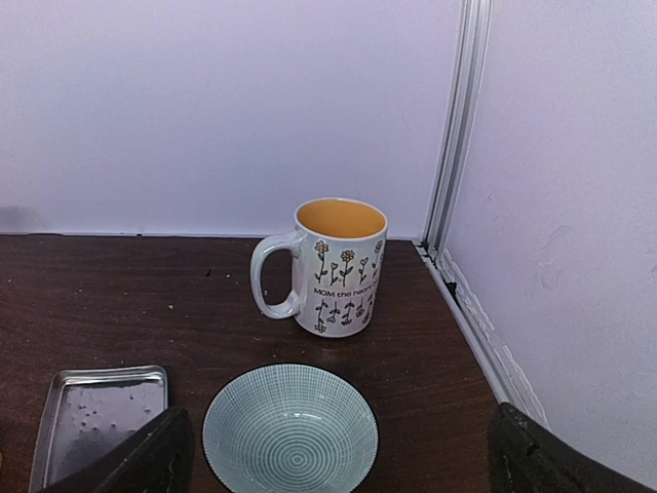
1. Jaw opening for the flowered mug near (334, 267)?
Approx. 0.116 m
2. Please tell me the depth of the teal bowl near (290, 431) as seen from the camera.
Approx. 0.231 m
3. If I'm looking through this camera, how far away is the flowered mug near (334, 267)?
Approx. 0.295 m
